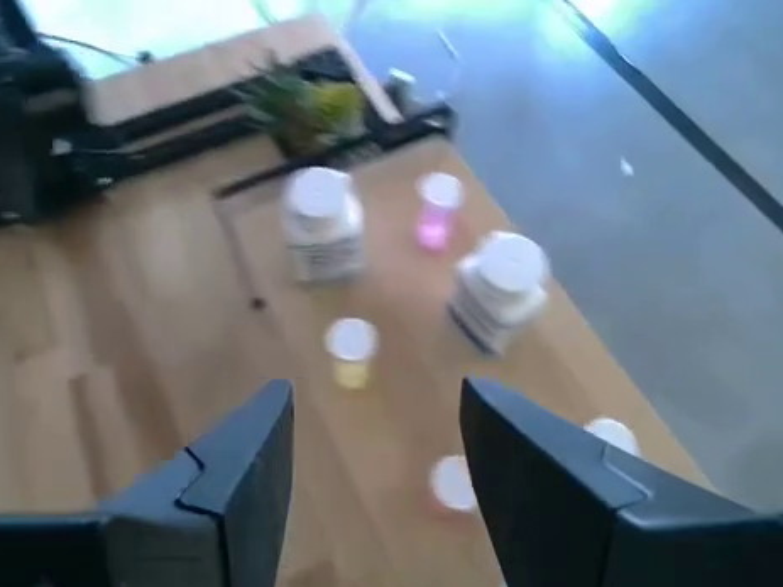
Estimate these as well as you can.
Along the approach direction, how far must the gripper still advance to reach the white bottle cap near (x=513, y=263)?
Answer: Approximately 20.5 centimeters
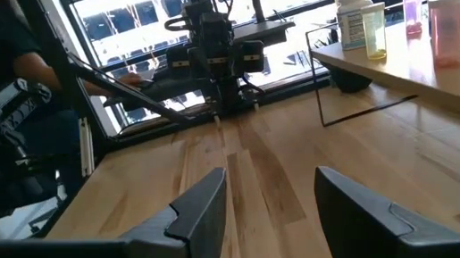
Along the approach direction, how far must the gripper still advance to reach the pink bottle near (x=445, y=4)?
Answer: Approximately 17.5 centimeters
